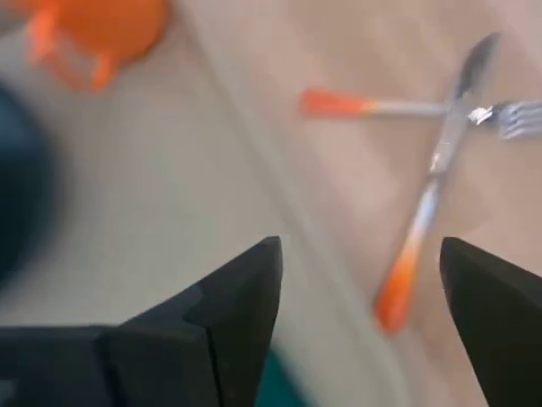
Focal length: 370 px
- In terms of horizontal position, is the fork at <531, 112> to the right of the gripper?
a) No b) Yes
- b
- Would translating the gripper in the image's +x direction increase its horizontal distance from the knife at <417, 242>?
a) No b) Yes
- a
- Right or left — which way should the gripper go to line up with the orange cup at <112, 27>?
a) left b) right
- a
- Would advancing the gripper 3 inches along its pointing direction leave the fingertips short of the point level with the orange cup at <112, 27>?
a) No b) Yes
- b
